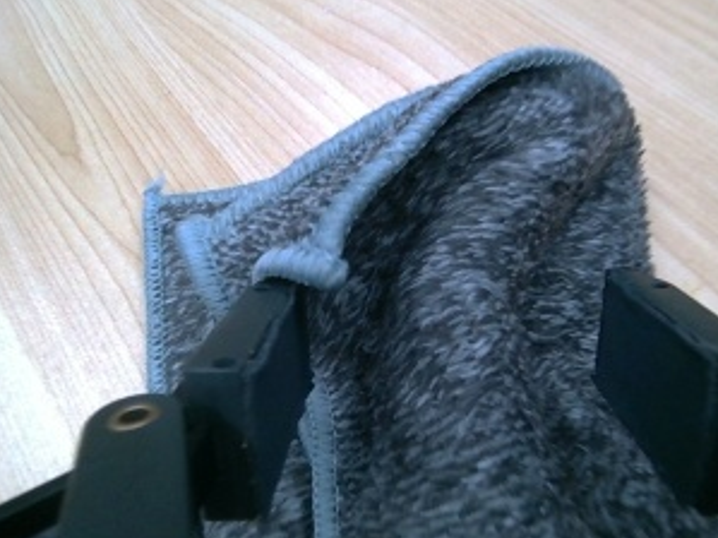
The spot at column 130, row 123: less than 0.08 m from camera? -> no
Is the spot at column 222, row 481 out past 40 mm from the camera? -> yes
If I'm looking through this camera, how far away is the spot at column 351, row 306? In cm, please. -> Somewhere near 10.0 cm.
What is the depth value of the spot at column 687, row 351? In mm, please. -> 68 mm, roughly.
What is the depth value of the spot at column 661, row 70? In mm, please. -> Depth: 191 mm.
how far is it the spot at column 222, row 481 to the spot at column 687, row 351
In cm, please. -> Roughly 6.5 cm.
